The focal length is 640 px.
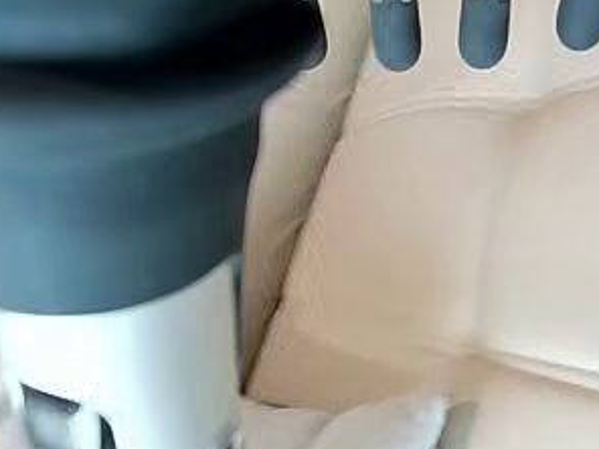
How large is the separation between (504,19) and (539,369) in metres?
0.260

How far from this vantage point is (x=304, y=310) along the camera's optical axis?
0.608m

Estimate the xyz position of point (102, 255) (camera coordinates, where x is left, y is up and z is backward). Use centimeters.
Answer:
(1.9, -0.3, -6.5)

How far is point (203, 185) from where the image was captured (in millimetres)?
65

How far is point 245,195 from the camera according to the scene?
7.3 centimetres

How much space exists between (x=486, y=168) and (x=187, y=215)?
43.6 cm

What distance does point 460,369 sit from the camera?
425mm

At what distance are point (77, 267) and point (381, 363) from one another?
0.448m

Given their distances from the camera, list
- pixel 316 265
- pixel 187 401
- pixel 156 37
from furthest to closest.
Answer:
pixel 316 265 > pixel 187 401 > pixel 156 37

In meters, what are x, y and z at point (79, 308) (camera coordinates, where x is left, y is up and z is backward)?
(0.022, -0.008, -0.069)

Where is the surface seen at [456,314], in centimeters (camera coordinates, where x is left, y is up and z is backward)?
(-11.2, -6.4, -44.6)

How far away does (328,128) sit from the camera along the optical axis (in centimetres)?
69.7

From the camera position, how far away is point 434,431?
39.0 cm

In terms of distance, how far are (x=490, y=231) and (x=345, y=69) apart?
331 mm

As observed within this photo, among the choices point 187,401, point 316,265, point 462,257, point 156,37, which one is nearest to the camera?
point 156,37

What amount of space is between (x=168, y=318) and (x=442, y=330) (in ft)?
1.321

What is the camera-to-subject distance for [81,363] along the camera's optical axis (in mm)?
72

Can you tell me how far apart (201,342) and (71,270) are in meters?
0.017

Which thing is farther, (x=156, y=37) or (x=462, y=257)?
(x=462, y=257)

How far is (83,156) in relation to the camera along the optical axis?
5.8cm

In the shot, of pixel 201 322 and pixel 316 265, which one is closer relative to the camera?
pixel 201 322

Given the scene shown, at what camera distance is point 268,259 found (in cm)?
67.4
